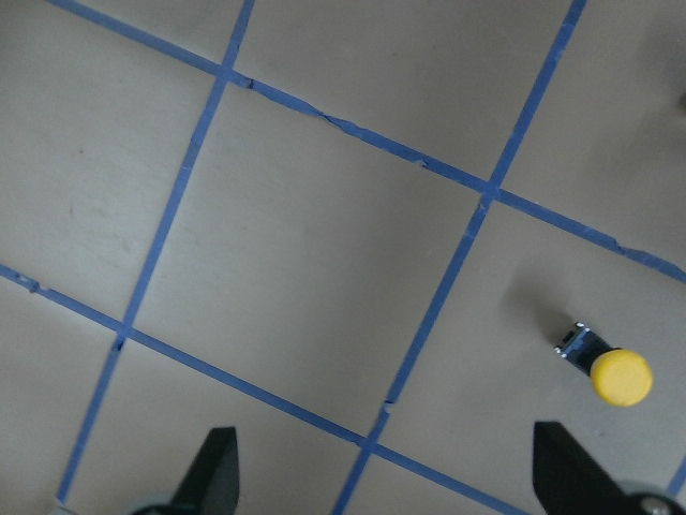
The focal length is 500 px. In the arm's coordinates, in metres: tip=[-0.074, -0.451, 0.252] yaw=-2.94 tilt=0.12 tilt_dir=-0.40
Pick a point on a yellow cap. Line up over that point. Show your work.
Yellow cap: pixel (620, 372)
Where the gripper would land: (392, 315)
Gap right in the picture: about 0.150 m
Gap up in the picture: about -0.027 m
Picture right, in the arm's axes = (cos(yaw), sin(yaw)) = (cos(-2.94), sin(-2.94)) = (-0.980, -0.200)
Picture up, in the arm's axes = (-sin(yaw), cos(yaw)) = (0.200, -0.980)
Move = gap right * picture right + gap up * picture up = 0.150 * (-0.980, -0.200) + (-0.027) * (0.200, -0.980) = (-0.152, -0.004) m
New position = tip + move = (-0.074, -0.451) + (-0.152, -0.004) = (-0.226, -0.455) m
Distance to move = sqrt((-0.152)^2 + (-0.004)^2) = 0.152 m
Lined up to begin with (within 0.02 m)? 0.152 >= 0.02, so no
